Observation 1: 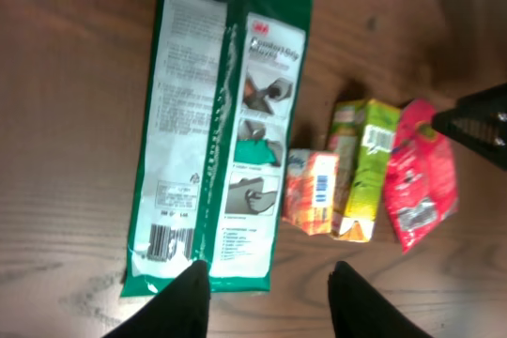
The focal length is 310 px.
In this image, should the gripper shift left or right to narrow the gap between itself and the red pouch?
right
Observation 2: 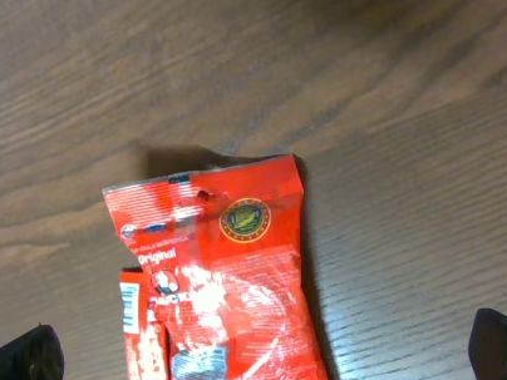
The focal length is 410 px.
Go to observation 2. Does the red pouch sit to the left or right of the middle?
left
